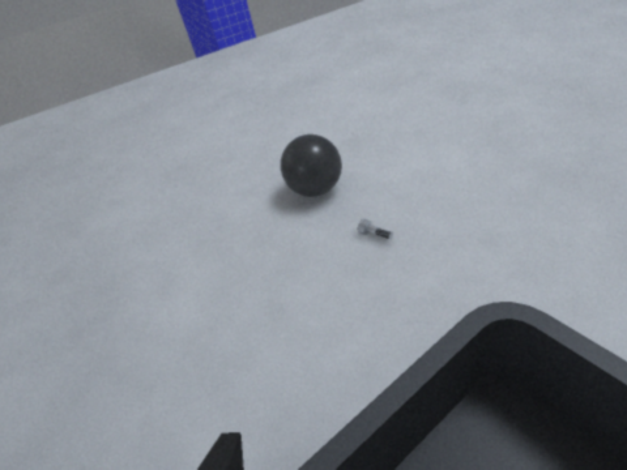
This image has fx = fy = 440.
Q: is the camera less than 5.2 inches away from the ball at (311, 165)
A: no
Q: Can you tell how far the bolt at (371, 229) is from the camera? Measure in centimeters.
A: 26.7 centimeters
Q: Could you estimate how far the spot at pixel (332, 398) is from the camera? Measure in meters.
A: 0.199 meters
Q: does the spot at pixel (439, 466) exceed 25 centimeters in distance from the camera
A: no
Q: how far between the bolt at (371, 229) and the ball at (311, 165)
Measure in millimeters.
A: 57 millimeters
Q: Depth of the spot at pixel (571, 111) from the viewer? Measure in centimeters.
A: 33.3 centimeters
